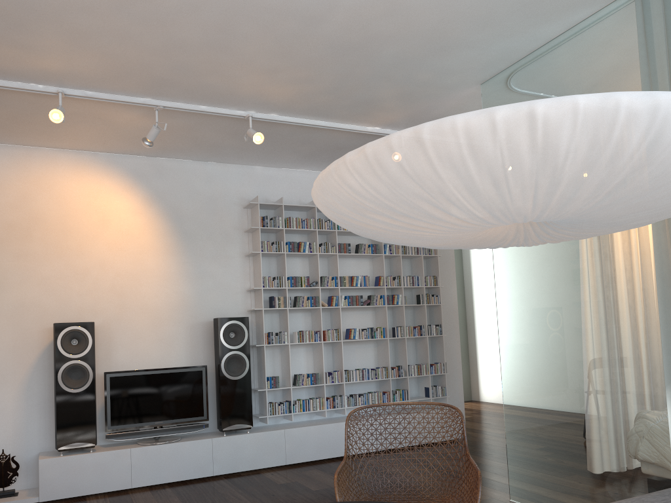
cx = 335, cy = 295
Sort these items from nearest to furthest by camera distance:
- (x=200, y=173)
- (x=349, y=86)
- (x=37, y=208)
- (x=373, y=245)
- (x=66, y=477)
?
(x=349, y=86) → (x=66, y=477) → (x=37, y=208) → (x=200, y=173) → (x=373, y=245)

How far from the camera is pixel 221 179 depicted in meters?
5.40

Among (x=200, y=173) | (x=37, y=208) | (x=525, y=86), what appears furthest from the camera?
(x=200, y=173)

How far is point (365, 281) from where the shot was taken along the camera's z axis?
5740 millimetres

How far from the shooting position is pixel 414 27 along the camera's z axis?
3.18 metres

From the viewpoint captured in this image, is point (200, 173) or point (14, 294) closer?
point (14, 294)

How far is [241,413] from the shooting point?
497 cm

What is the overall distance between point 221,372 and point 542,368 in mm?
2642

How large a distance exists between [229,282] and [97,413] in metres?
1.58

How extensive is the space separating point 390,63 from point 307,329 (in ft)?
9.15

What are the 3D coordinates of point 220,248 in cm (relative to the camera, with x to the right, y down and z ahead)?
(-106, -43, 534)

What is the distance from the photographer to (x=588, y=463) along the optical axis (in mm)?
3204

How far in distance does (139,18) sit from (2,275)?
8.53 feet

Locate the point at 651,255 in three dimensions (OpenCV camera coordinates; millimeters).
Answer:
(1551, -193, 2849)

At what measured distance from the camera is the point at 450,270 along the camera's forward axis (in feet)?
21.2

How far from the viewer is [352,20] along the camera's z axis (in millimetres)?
3079

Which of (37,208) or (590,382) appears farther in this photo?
(37,208)

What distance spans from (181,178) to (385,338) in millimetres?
2461

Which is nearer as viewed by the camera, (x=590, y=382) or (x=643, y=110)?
(x=643, y=110)

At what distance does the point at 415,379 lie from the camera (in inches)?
242

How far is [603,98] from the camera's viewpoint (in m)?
1.32

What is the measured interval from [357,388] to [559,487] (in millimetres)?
2678

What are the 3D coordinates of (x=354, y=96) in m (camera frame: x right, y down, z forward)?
(0.14, -1.39, 4.06)
